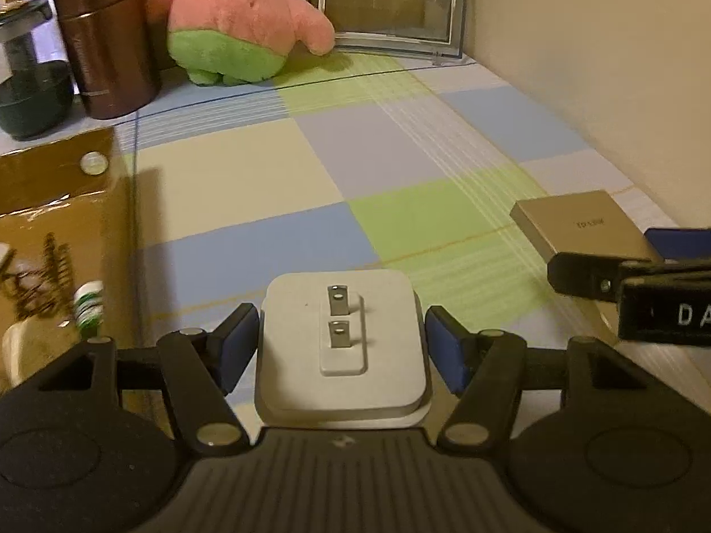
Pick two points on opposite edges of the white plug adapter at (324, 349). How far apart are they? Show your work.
Actual size ≈ 5.3 cm
Endpoints: (258, 350), (425, 348)
Size in pixels = √((425 - 258)² + (350 - 348)²) = 167 px
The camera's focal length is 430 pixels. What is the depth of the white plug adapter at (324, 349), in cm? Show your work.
Depth = focal length × actual size / size in pixels = 430 × 5.3 / 167 = 13.6 cm
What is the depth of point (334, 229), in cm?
32.0
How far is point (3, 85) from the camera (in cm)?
37.9
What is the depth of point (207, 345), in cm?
10.2
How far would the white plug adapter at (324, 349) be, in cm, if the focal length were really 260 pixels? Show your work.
Depth = focal length × actual size / size in pixels = 260 × 5.3 / 167 = 8.3 cm
